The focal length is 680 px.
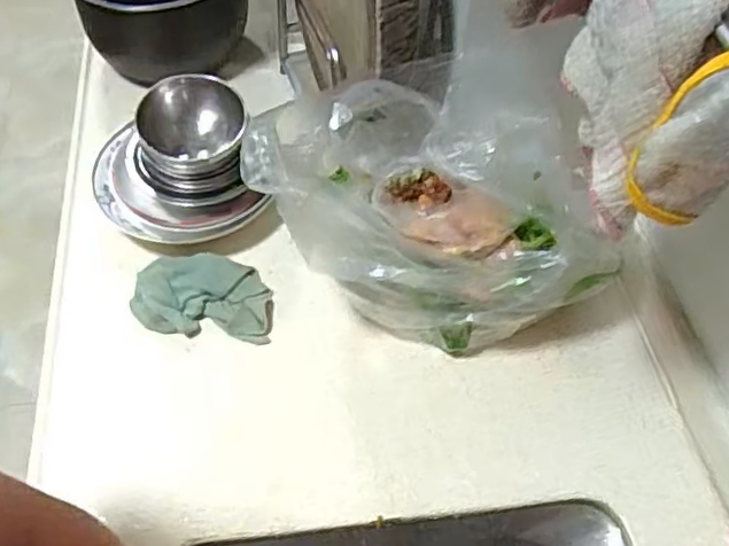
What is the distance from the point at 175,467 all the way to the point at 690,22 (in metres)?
0.507

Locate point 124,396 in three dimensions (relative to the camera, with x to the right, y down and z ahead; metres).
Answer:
(-0.232, 0.119, 0.635)

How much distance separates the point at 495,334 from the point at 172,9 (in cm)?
51.7

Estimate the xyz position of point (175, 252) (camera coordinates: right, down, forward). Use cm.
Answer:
(-20.2, -2.1, 70.6)

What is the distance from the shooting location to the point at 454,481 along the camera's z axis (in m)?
0.603

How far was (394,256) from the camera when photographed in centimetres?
60.2

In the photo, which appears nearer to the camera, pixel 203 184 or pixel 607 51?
pixel 607 51

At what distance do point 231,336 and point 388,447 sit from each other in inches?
7.44

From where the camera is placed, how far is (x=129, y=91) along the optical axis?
36.96 inches

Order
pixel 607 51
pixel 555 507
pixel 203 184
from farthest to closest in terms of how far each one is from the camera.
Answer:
pixel 203 184, pixel 555 507, pixel 607 51

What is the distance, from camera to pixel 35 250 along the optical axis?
1.820 m

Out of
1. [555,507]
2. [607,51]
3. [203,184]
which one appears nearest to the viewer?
[607,51]

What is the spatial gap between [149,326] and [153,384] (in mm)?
60

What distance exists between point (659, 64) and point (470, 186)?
221 mm

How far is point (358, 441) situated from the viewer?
0.626 meters

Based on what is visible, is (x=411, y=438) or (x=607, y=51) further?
(x=411, y=438)

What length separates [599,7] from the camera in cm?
40.6

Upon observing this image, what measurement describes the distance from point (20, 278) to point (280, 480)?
60.04 inches

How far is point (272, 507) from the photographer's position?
22.73 inches

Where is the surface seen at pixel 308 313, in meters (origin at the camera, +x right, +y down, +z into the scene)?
(-0.059, 0.042, 0.698)

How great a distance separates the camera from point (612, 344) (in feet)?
2.300

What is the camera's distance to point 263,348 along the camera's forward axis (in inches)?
26.31

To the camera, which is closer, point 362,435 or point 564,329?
point 362,435
